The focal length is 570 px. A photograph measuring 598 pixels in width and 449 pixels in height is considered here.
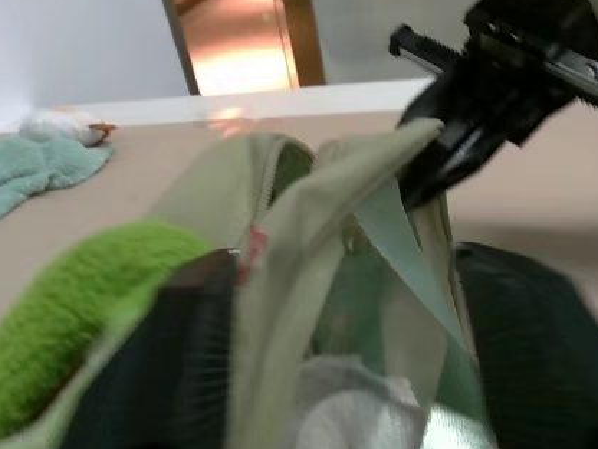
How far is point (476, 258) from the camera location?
0.096 metres

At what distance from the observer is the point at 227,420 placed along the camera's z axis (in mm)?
82

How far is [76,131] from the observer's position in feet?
2.049

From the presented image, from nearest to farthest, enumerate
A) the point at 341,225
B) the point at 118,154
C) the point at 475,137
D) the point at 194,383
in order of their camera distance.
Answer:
1. the point at 194,383
2. the point at 341,225
3. the point at 475,137
4. the point at 118,154

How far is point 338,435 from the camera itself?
190mm

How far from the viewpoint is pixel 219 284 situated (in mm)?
87

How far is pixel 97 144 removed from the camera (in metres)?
0.646

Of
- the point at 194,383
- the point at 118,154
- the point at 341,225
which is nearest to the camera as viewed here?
the point at 194,383

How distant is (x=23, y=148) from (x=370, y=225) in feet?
1.756

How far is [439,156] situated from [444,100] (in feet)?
0.097

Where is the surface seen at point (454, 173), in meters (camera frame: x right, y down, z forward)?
(0.061, -0.020, 0.220)

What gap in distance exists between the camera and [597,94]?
7.95 inches

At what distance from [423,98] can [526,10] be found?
0.051 meters

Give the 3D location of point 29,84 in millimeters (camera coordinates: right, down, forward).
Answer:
(-394, -206, 825)

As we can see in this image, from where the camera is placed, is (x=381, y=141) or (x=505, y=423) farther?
(x=381, y=141)

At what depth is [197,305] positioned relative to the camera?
0.079 meters

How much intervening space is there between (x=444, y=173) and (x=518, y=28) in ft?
0.199

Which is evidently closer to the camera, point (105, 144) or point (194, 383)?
point (194, 383)

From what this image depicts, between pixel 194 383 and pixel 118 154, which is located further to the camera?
pixel 118 154

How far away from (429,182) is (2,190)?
489 millimetres

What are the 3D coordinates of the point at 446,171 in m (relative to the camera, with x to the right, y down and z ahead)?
(0.057, -0.020, 0.219)

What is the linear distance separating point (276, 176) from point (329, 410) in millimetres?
83

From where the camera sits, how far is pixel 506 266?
0.288 ft
